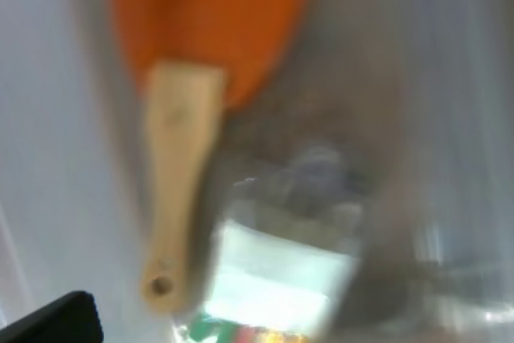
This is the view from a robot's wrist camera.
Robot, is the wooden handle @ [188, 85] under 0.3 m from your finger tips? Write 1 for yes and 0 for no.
1
